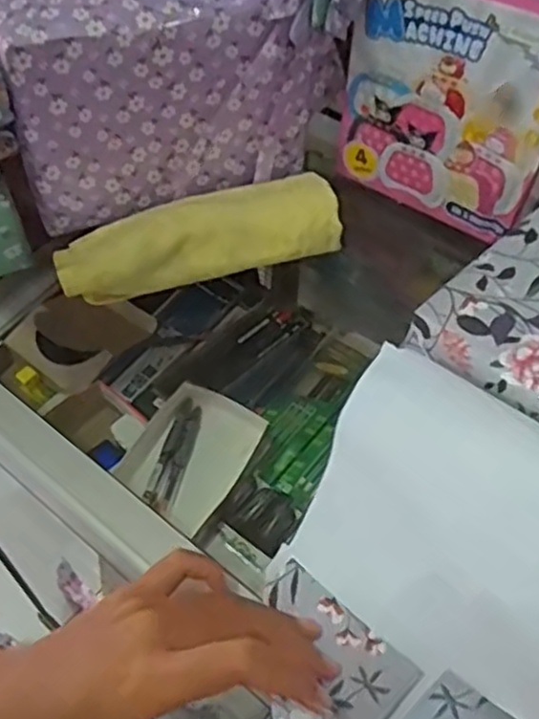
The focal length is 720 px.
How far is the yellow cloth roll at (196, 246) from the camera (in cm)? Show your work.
Opposite edges: (54, 271), (338, 205)
True size ≈ 18.0 cm
Size in the image = √((338 − 54)² + (271 − 205)²) = 292 px
Depth = focal length × true size ÷ size in the image = 720 × 18.0 ÷ 292 = 44.4 cm
